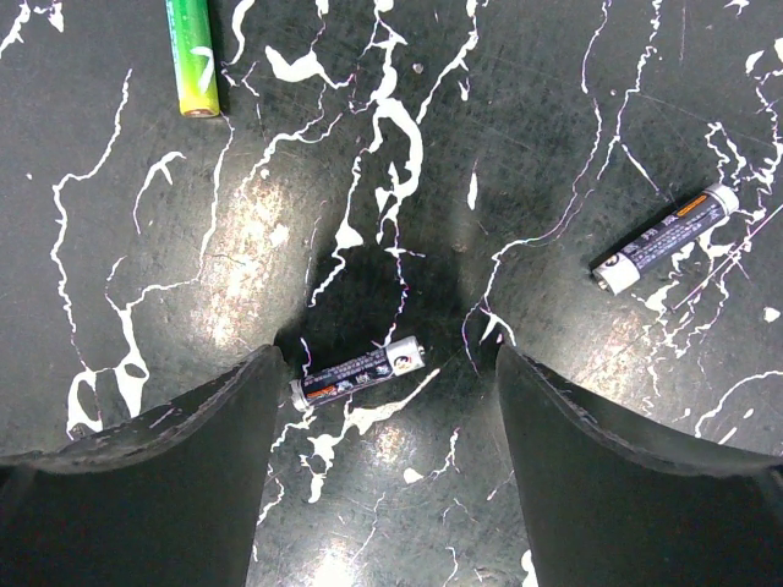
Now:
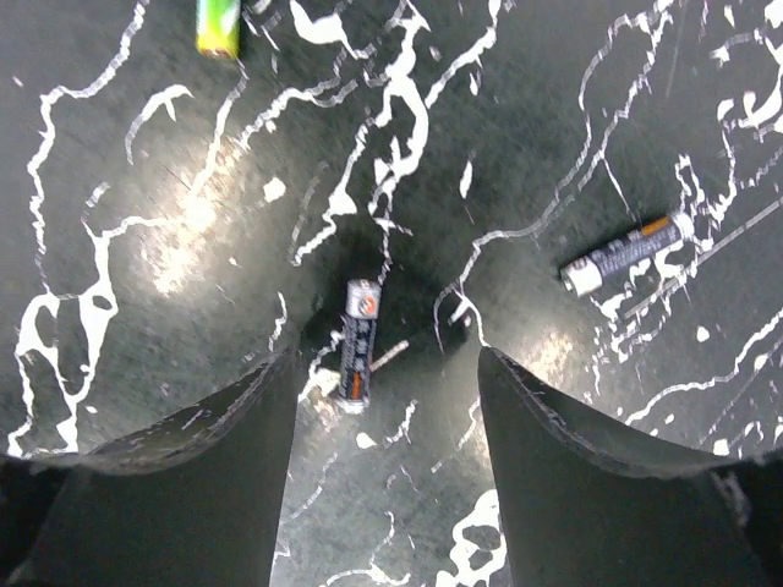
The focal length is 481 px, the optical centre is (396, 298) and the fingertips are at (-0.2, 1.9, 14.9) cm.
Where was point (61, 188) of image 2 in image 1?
[81, 268]
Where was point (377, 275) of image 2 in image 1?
[396, 304]
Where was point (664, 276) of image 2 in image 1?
[714, 256]
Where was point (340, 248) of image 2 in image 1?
[354, 283]
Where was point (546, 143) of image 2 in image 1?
[552, 138]
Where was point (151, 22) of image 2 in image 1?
[136, 95]
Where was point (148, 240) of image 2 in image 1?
[166, 304]
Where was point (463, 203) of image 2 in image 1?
[473, 216]
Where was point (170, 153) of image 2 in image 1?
[174, 217]
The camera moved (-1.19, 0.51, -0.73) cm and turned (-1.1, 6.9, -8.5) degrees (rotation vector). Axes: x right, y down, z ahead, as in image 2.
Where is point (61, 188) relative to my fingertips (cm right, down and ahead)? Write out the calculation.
Match in image 1: (81, 268)
Lens distortion: small
With the camera's turn undone = (81, 268) rotated by (1.1, -6.9, 8.5) degrees = (0, 200)
Disparity in x = 0 − 61 = -61 px
Pixels from centre = 0 − 396 = -396 px
Depth = (focal length × move right − pixels from centre × move ahead) ÷ disparity = (481 × (-1.19) − (-396) × (-0.73)) ÷ (-61) = (-572.39 − 289.08) ÷ (-61) = -861.47 ÷ (-61) = 14.1 cm
Right of the camera ≈ -10.0 cm
Down from the camera ≈ -3.3 cm
From the fingertips = (right, down, depth) − fingertips = (-10.0, -3.3, 14.1) − (-0.2, 1.9, 14.9) = (-9.8, -5.2, -0.8) cm
Would closing now pinch that exact spot? no
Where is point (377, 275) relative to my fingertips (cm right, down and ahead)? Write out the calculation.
Match in image 1: (396, 304)
Lens distortion: small
With the camera's turn undone = (396, 304) rotated by (1.1, -6.9, 8.5) degrees = (338, 290)
Disparity in x = 338 − 377 = -39 px
Pixels from centre = 338 − 396 = -58 px
Depth = (focal length × move right − pixels from centre × move ahead) ÷ disparity = (481 × (-1.19) − (-58) × (-0.73)) ÷ (-39) = (-572.39 − 42.34) ÷ (-39) = -614.73 ÷ (-39) = 15.8 cm
Right of the camera = (x − centre x) × depth ÷ focal length = (377 − 396) × 15.8 ÷ 481 = -0.6 cm
Down from the camera = (y − centre y) × depth ÷ focal length = (275 − 298) × 15.8 ÷ 481 = -0.8 cm
From the fingertips = (right, down, depth) − fingertips = (-0.6, -0.8, 15.8) − (-0.2, 1.9, 14.9) = (-0.4, -2.7, 0.9) cm
Would closing now pinch that exact spot? no
